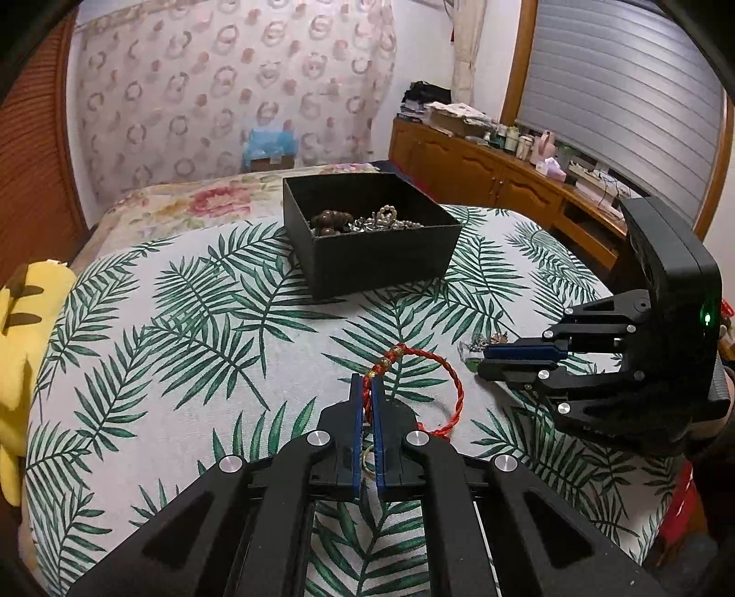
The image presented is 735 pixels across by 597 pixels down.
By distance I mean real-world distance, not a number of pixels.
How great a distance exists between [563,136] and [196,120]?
235.7 centimetres

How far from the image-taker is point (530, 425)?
160mm

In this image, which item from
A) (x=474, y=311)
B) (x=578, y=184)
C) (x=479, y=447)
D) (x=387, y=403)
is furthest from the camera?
(x=578, y=184)

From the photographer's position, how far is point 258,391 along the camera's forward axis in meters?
0.157

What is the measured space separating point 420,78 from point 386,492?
8.329ft

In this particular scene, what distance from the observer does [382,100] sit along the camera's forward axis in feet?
5.718

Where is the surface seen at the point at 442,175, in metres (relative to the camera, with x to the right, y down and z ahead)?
(0.495, -0.906, 1.663)

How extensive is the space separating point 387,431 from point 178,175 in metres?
2.160

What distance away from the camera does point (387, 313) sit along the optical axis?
0.217m

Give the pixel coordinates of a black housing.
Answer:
(666, 267)

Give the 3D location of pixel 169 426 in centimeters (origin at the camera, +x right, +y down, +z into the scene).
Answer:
(-11.7, 6.8, 12.8)

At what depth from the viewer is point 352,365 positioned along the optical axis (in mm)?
180

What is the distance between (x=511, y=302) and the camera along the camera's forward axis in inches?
9.79

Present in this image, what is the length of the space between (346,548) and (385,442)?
0.080 metres

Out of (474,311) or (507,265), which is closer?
(474,311)

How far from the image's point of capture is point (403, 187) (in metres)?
0.282

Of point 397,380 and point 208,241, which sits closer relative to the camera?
point 397,380

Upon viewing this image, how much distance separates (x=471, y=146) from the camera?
4.502ft
